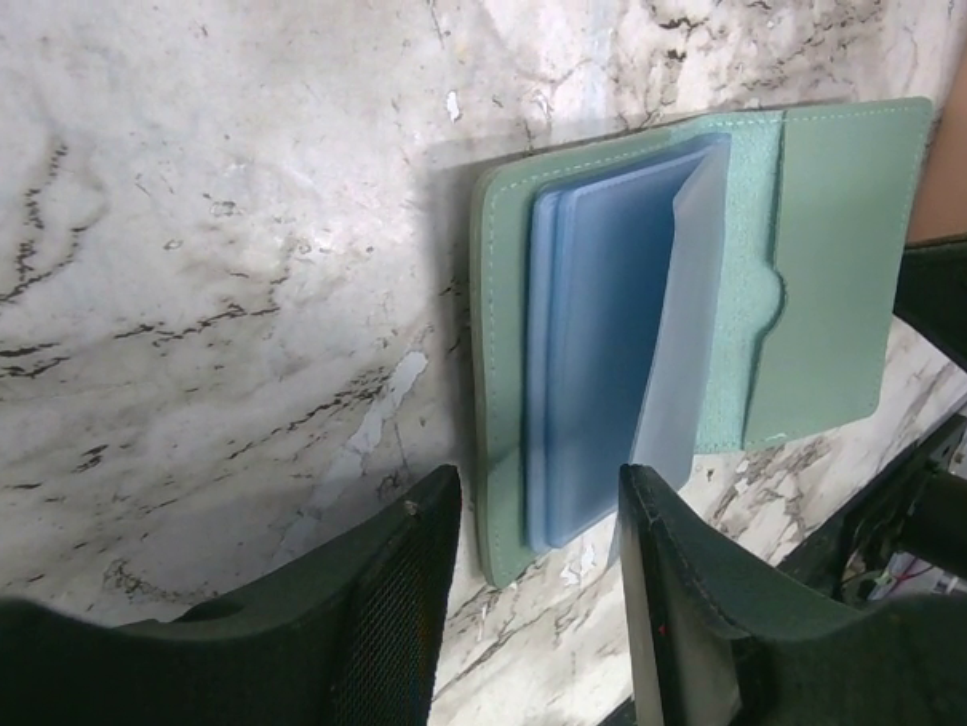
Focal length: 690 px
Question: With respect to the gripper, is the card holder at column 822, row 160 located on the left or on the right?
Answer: right

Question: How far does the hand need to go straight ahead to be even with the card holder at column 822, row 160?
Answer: approximately 8.7 centimetres

